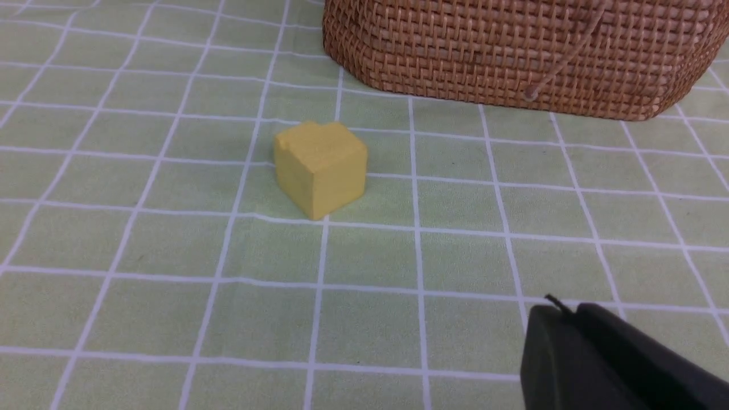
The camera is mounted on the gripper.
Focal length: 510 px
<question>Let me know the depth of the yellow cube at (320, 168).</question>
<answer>Around 0.239 m.</answer>
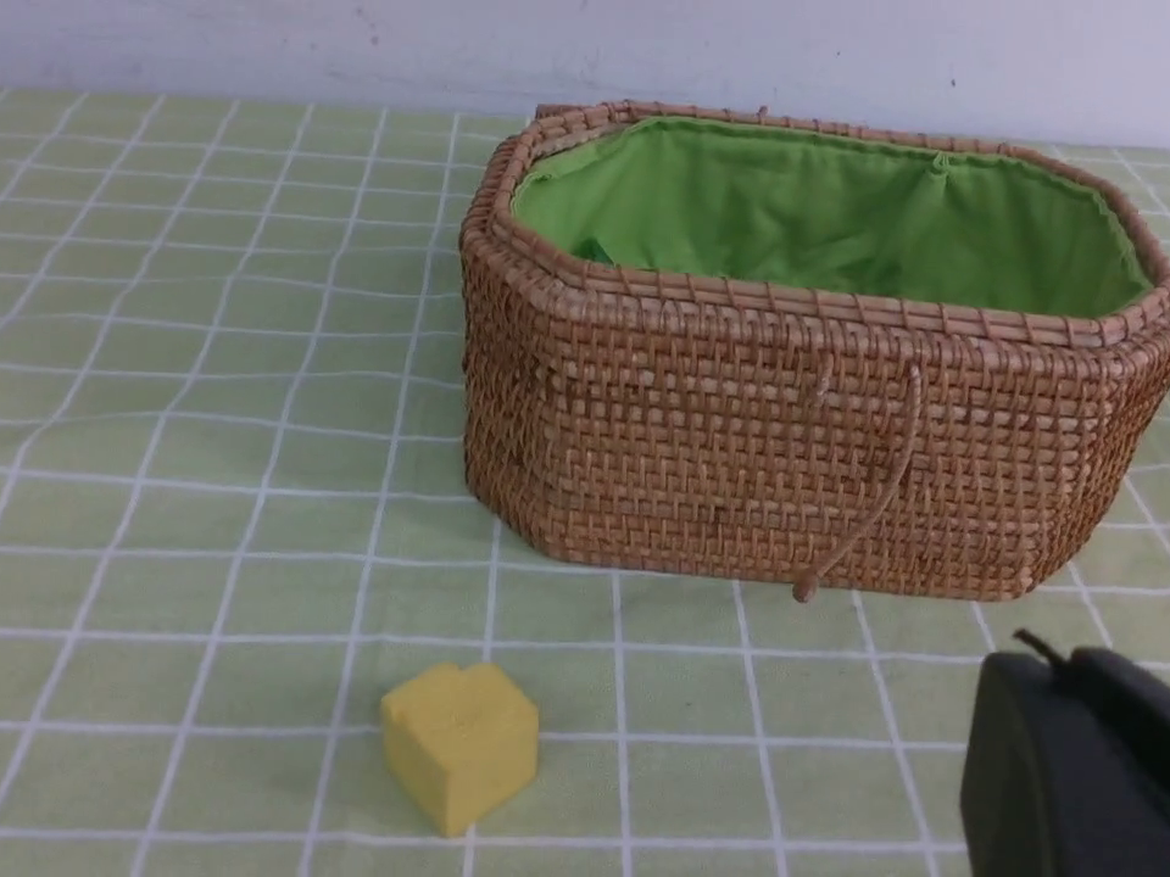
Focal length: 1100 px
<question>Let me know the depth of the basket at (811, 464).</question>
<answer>Around 0.394 m.</answer>
